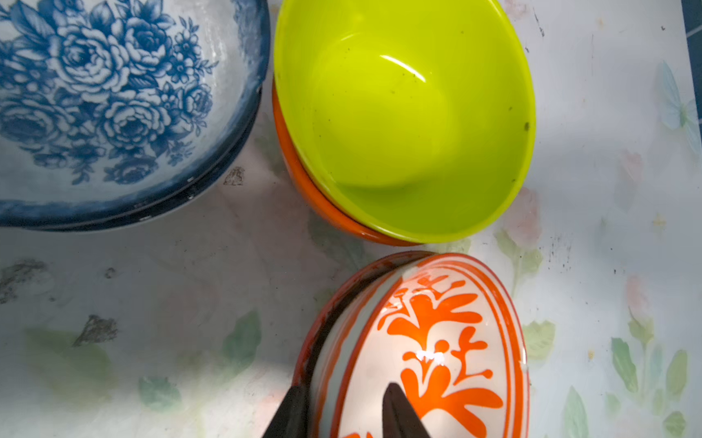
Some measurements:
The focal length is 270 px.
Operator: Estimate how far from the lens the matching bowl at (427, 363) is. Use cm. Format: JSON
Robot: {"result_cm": 13.6}
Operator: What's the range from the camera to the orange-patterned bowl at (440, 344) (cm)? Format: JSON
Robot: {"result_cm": 13.8}
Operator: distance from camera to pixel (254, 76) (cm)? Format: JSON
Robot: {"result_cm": 9.4}
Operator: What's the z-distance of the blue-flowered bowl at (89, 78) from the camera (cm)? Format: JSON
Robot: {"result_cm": 11.6}
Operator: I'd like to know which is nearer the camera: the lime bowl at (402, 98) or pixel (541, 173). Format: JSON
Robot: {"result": "lime bowl at (402, 98)"}
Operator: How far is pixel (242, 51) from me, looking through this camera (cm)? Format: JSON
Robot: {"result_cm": 10.5}
